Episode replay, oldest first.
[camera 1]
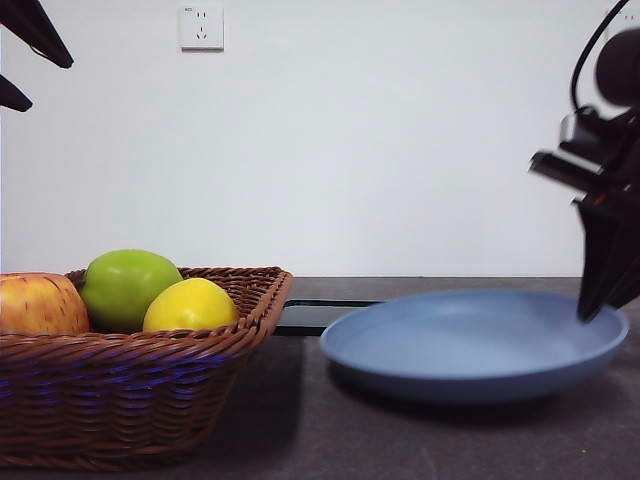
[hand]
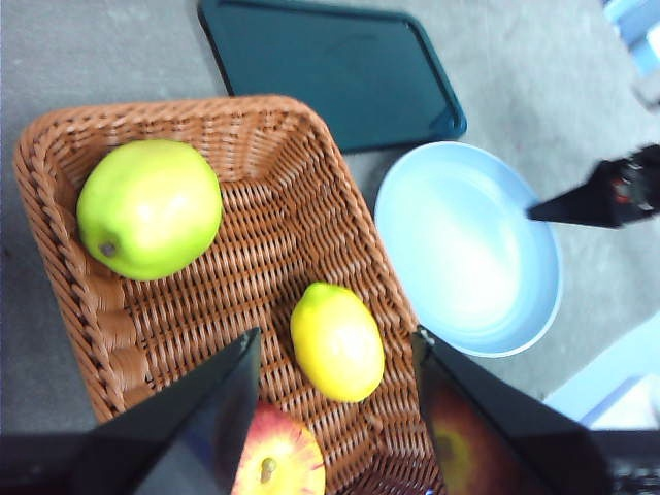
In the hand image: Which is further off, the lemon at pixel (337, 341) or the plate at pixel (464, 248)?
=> plate
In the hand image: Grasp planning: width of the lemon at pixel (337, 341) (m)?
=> 0.054
